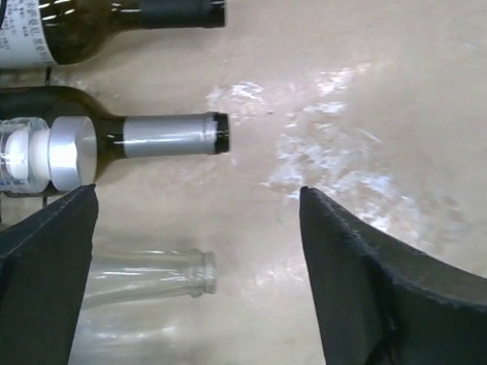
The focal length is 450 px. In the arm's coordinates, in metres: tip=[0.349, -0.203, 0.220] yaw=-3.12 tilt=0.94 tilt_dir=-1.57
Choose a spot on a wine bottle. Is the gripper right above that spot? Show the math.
Wine bottle: at (67, 9)
Going straight down, the gripper lands at: (199, 177)
Gap right in the picture ≈ -0.084 m
Gap up in the picture ≈ 0.108 m
Picture right, in the arm's axes = (cos(yaw), sin(yaw)) = (cos(-3.12), sin(-3.12)) = (-1.000, -0.022)
Picture up, in the arm's axes = (-sin(yaw), cos(yaw)) = (0.022, -1.000)
Move = gap right × picture right + gap up × picture up = -0.084 × (-1.000, -0.022) + 0.108 × (0.022, -1.000) = (0.086, -0.106) m
New position = tip + move = (0.349, -0.203) + (0.086, -0.106) = (0.435, -0.309) m
Length of the move = √(0.086² + (-0.106)²) = 0.136 m
Lined up (within 0.02 m)? 0.136 ≥ 0.02, so no
